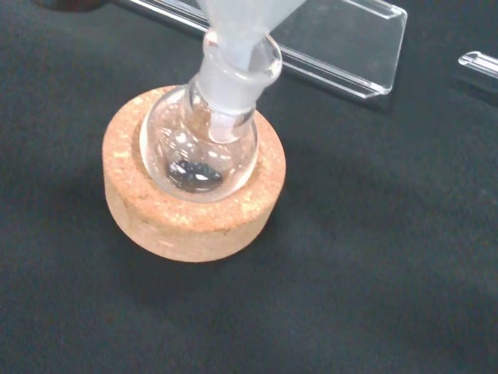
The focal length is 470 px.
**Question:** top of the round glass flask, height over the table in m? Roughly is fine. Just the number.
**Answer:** 0.09

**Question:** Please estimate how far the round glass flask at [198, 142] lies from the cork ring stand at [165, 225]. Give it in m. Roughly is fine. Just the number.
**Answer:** 0.03

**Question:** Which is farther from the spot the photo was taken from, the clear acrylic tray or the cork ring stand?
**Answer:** clear acrylic tray

